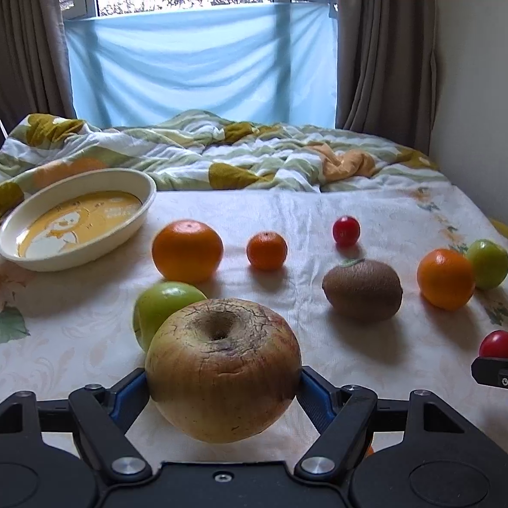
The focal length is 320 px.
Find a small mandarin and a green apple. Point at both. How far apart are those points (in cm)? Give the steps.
Small mandarin: pixel (267, 251), depth ≈ 26.3 cm
Green apple: pixel (167, 301), depth ≈ 19.5 cm
Gap across the image ≈ 8.2 cm
Depth gap = 26.3 − 19.5 = 6.8 cm
Distance = √(gap across the image² + depth gap²) = √(8.2² + 6.8²) = 10.7 cm
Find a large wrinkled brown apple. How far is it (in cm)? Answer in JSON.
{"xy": [223, 365], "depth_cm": 11.5}
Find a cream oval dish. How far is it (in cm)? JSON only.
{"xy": [77, 219], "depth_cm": 35.4}
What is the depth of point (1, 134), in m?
1.20
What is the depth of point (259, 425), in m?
0.12
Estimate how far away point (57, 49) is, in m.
0.95
